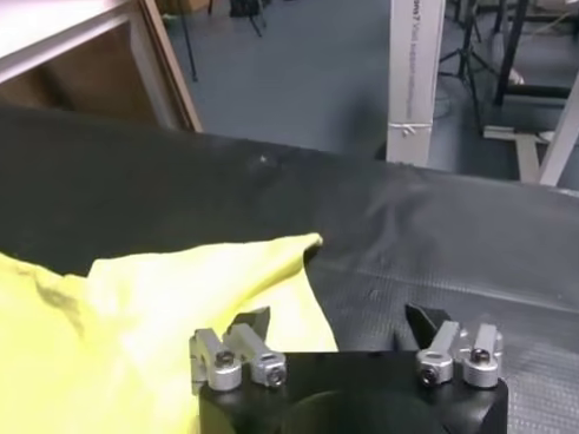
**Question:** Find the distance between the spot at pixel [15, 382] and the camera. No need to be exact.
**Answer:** Close to 240mm.

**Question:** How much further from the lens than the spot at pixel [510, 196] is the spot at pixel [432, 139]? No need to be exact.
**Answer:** Around 1377mm deeper.

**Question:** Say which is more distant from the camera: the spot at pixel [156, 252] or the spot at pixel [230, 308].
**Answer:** It's the spot at pixel [156, 252].

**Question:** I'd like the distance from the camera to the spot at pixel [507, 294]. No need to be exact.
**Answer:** The spot at pixel [507, 294] sits about 237mm away.

